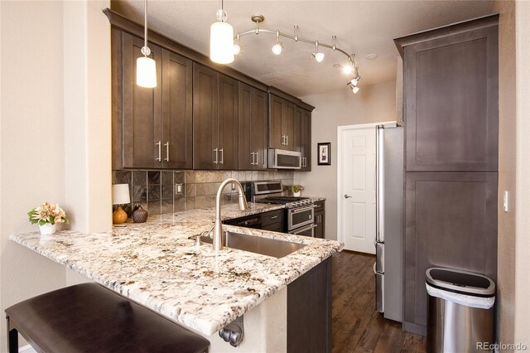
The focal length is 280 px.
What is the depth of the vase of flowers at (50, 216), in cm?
182.0
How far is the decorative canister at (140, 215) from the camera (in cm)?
239.5
